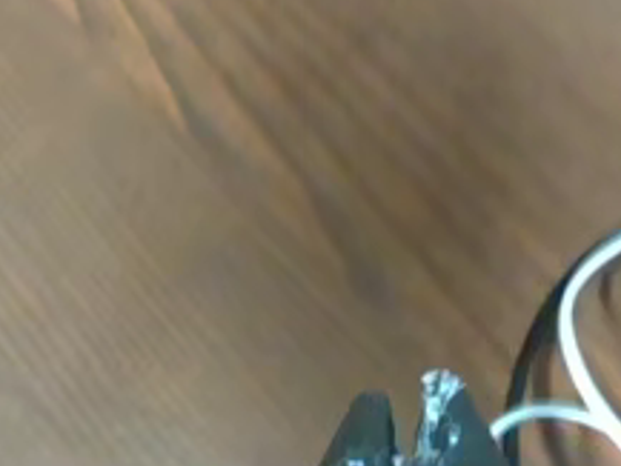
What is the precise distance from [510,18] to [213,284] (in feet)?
0.481

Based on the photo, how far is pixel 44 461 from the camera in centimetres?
30.3

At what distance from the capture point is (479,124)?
0.324m

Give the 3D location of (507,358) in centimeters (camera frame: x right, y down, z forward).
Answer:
(6.1, 3.8, 28.7)

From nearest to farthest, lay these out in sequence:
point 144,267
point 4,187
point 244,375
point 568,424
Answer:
point 568,424
point 244,375
point 144,267
point 4,187

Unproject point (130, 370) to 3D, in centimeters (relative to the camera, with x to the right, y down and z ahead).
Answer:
(-5.7, 4.3, 31.1)

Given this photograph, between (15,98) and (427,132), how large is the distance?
0.162m

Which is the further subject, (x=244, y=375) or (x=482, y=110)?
(x=482, y=110)

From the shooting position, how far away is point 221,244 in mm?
324

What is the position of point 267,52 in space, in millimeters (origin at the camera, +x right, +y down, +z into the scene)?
(-16, -70, 354)

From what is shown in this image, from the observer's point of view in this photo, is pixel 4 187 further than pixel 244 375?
Yes

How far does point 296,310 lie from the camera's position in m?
0.308

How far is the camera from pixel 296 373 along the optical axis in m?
0.299

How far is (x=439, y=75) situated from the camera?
1.100 ft

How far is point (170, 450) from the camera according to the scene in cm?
29.6

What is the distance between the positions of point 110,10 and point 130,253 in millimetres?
111

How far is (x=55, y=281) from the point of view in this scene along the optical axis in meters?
0.329

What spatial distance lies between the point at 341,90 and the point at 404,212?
5.7cm

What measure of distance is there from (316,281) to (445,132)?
70 mm

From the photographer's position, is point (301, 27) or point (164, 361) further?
point (301, 27)

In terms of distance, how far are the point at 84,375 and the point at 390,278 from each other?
104 millimetres

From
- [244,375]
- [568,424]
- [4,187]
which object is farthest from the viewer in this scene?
[4,187]

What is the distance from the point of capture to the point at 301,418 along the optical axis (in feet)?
0.959
